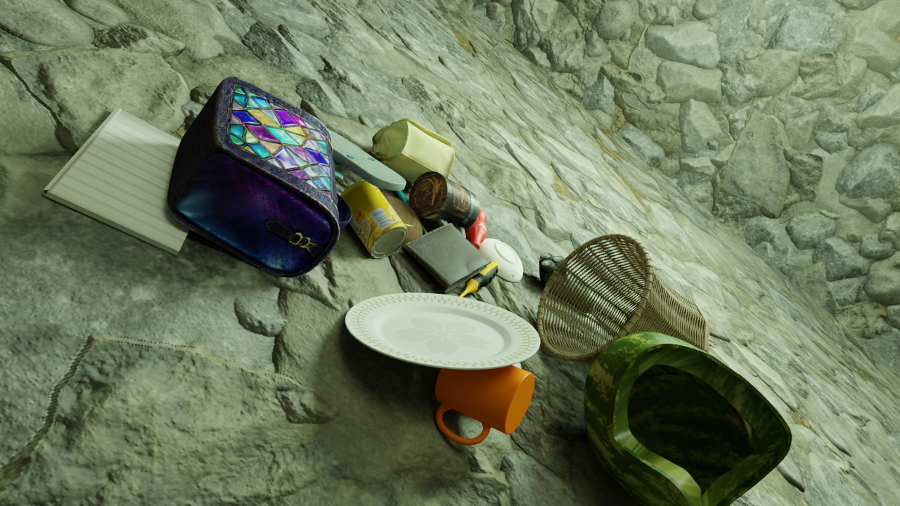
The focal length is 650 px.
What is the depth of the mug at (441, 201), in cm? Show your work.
Opposite edges: (411, 186), (475, 222)
True span across the line of sight ≈ 12.8 cm
Span in pixels = √((475 − 411)² + (222 − 186)²) = 73 px
Depth = focal length × true span ÷ span in pixels = 650 × 12.8 ÷ 73 = 114.0 cm
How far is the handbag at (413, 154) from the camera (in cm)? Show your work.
Opposite edges: (373, 135), (449, 176)
True span across the line of sight ≈ 15.2 cm
Span in pixels = √((449 − 373)² + (176 − 135)²) = 86 px
Depth = focal length × true span ÷ span in pixels = 650 × 15.2 ÷ 86 = 114.9 cm
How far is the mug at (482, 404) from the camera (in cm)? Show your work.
Opposite edges: (435, 394), (532, 394)
True span across the line of sight ≈ 11.8 cm
Span in pixels = 532 − 435 = 97 px
Depth = focal length × true span ÷ span in pixels = 650 × 11.8 ÷ 97 = 79.1 cm
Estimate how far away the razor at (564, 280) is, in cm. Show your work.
Opposite edges: (539, 278), (590, 278)
True span across the line of sight ≈ 9.7 cm
Span in pixels = 590 − 539 = 51 px
Depth = focal length × true span ÷ span in pixels = 650 × 9.7 ÷ 51 = 123.6 cm
